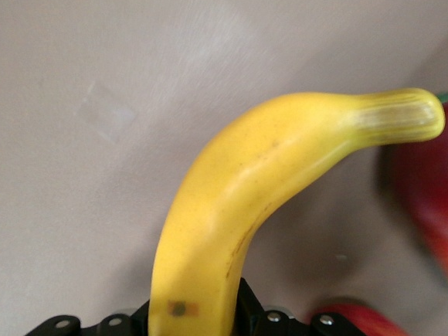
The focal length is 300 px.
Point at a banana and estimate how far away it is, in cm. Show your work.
Pixel: (280, 146)
Opposite edges: (148, 331), (363, 95)
Apparent span = √((363 − 148)² + (331 − 95)²) = 319 px
True span ≈ 11.9 cm
Depth = focal length × true span ÷ apparent span = 300 × 11.9 ÷ 319 = 11.2 cm
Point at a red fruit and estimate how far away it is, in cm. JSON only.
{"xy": [430, 172], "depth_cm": 13.6}
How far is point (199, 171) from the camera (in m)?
0.112
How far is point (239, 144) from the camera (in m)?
0.107
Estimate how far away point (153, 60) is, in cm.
16.4
